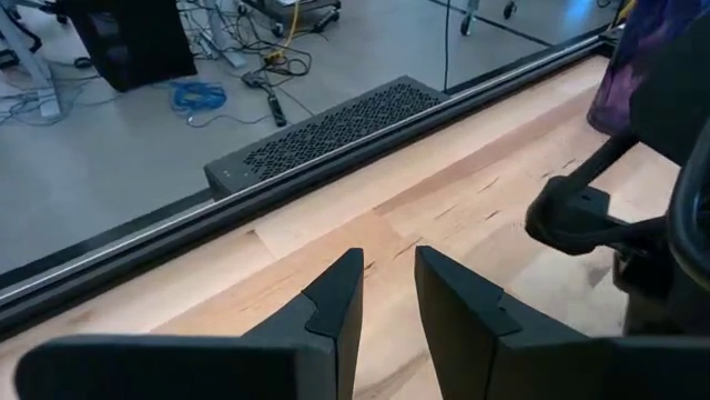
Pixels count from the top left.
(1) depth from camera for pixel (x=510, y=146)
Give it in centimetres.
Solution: roughly 42.1 cm
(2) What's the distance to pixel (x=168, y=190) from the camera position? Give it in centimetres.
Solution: roughly 152.8 cm
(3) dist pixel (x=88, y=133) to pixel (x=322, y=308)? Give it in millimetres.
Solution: roughly 2230 mm
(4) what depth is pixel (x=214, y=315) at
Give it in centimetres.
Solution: roughly 26.9 cm
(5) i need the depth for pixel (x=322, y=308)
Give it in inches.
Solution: roughly 2.7 in
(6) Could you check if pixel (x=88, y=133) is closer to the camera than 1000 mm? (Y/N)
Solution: N
